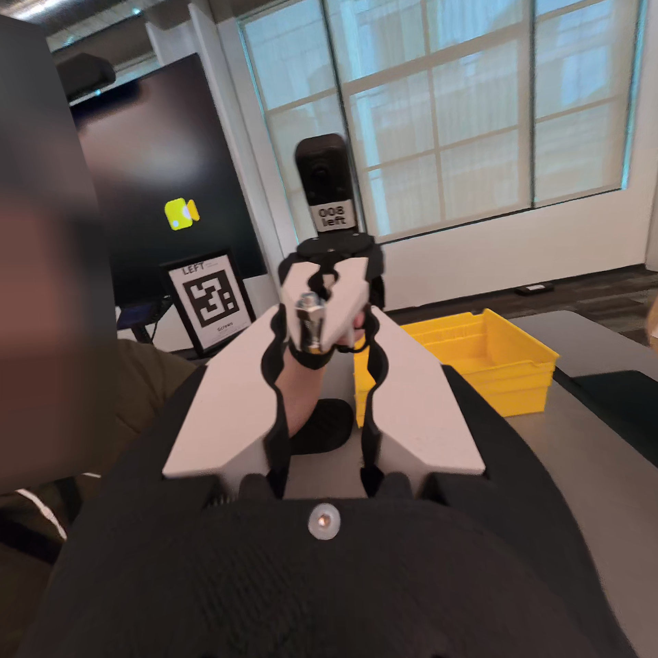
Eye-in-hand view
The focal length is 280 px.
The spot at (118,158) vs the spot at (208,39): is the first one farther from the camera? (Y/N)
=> N
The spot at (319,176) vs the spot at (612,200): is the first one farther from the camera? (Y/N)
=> N
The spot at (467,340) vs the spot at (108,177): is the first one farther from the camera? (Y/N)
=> N
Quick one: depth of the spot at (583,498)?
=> 0.30 metres or so.
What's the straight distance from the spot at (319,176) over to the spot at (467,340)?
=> Roughly 0.49 metres.
